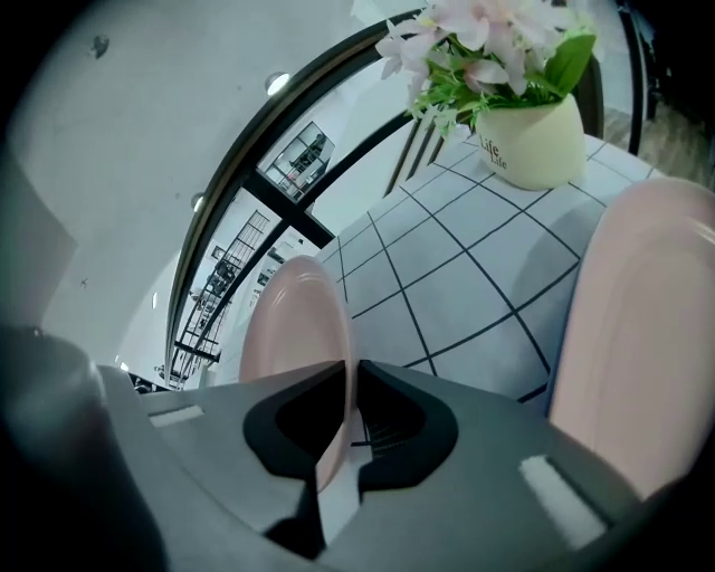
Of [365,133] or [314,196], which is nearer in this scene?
[314,196]

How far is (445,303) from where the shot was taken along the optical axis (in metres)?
0.125

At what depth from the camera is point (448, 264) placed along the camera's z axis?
139 mm

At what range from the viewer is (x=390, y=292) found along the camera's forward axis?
166 mm

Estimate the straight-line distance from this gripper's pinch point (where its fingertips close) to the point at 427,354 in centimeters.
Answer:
5.8

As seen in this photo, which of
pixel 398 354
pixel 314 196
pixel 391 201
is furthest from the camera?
pixel 314 196

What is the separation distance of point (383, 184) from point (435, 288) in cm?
191.6

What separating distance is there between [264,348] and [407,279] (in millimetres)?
210

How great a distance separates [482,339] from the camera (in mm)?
96

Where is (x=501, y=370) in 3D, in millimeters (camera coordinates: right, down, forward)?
(88, 57, 79)

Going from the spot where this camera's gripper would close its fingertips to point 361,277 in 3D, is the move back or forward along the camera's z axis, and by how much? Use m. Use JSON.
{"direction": "forward", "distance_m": 0.098}

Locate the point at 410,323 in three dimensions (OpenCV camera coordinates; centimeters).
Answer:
(4.3, 3.8, 13.6)

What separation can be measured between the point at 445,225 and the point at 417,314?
0.323ft

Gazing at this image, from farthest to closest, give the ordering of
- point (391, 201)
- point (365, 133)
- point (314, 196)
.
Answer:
point (365, 133) > point (314, 196) > point (391, 201)

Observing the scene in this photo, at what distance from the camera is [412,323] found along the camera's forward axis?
0.443 ft

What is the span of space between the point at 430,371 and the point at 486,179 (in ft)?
0.681

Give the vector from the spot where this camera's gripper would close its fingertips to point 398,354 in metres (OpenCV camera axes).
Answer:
(0.039, 0.009, 0.023)

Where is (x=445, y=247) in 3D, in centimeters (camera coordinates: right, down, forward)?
(8.1, -3.0, 14.9)

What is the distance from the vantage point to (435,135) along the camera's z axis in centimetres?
138.1

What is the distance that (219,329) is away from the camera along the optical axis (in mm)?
3742

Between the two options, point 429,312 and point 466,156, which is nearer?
point 429,312

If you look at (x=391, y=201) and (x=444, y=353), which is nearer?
(x=444, y=353)

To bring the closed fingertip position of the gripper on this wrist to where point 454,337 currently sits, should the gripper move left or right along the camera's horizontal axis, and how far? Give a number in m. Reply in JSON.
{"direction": "right", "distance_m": 0.075}

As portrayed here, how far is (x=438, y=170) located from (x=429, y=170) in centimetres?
1.9

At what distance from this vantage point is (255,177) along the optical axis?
1.166 feet

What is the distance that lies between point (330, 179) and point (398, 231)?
1.044 ft

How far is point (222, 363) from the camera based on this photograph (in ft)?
1.400
